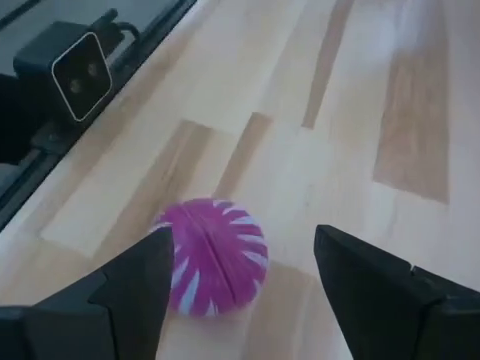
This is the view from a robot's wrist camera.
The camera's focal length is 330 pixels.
In the camera on the hand, the purple ball seen at (220,263) is how much up or down from the gripper center line? Roughly is fine.
=> Down by 2 cm.
